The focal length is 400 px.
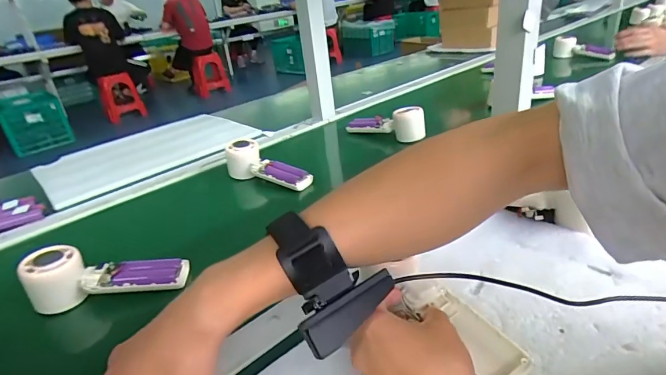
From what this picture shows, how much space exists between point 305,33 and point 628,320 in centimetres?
81.5

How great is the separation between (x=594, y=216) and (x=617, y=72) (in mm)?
86

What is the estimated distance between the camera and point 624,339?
1.041 ft

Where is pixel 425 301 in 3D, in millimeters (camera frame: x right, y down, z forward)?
(79, 97, 343)

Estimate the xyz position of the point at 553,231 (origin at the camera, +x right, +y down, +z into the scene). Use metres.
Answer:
(0.242, 0.048, 0.439)

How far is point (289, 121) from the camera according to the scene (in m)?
1.358

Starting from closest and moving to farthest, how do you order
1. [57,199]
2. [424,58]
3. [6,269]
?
[6,269]
[57,199]
[424,58]

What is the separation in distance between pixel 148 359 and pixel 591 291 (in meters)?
0.367

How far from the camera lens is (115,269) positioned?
0.449m

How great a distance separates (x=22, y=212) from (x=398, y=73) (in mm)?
1259

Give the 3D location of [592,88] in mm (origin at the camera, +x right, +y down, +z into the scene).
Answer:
(153, -58, 236)

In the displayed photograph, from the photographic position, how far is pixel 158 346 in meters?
0.239

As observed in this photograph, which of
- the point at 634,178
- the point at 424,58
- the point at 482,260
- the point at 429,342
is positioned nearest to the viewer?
the point at 634,178

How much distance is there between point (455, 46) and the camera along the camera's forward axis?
4.851 feet

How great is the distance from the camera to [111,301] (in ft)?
1.473

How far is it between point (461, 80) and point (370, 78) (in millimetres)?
345

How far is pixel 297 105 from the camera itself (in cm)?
127.1

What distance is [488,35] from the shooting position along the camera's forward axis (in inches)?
55.45

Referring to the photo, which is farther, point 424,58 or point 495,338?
point 424,58

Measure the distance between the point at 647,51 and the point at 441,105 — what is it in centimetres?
57.0

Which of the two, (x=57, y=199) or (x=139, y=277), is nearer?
(x=139, y=277)

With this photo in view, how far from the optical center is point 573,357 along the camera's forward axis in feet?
1.014

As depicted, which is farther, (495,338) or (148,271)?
(148,271)
